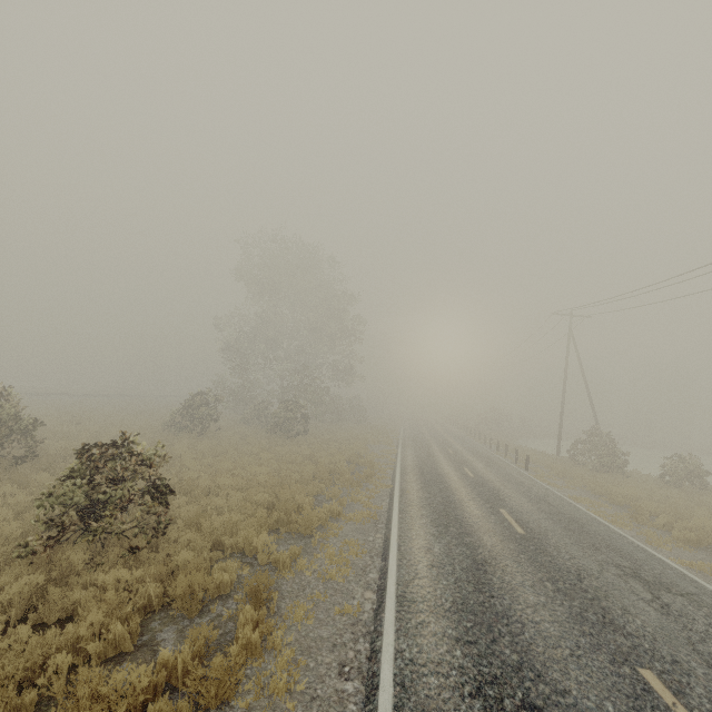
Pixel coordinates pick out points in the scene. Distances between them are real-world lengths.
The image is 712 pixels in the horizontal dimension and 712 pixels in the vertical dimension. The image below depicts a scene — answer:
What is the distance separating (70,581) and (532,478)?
19.4 meters

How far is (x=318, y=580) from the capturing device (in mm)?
7242

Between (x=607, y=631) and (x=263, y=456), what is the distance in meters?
14.5

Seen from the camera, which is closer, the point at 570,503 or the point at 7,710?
the point at 7,710

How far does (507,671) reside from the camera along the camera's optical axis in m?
4.88

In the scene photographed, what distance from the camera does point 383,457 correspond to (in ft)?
71.2

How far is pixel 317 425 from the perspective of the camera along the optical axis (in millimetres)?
34750

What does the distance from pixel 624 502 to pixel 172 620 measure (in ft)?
60.3

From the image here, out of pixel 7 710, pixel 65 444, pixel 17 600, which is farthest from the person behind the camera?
pixel 65 444

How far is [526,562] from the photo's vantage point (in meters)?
8.31

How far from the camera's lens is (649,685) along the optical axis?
15.7 ft

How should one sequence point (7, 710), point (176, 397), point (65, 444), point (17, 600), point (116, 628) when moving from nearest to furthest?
1. point (7, 710)
2. point (116, 628)
3. point (17, 600)
4. point (65, 444)
5. point (176, 397)

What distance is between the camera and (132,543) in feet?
24.7

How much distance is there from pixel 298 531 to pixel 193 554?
121 inches

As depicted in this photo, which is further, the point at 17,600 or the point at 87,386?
the point at 87,386

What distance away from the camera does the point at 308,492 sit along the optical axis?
1275 cm

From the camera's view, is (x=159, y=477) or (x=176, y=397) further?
(x=176, y=397)

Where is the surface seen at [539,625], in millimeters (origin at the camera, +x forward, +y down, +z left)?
(5930, 4494, -3048)

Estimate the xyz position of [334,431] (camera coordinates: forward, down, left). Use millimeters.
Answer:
(31109, 6562, 1896)

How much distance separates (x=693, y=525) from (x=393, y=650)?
1329cm

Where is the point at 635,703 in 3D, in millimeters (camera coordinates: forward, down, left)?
(4484, 4379, -3524)
